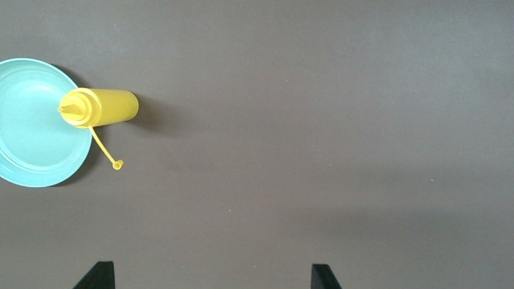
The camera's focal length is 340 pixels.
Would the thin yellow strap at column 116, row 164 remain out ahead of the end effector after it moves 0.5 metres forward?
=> No
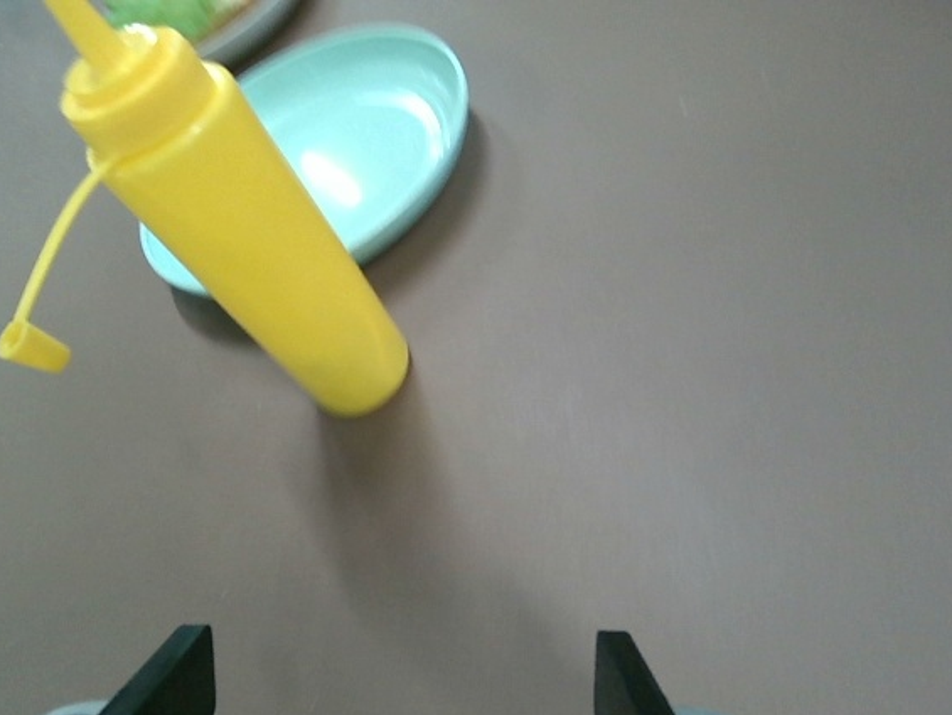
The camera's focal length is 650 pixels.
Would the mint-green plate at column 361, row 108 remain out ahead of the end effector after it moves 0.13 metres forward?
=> Yes
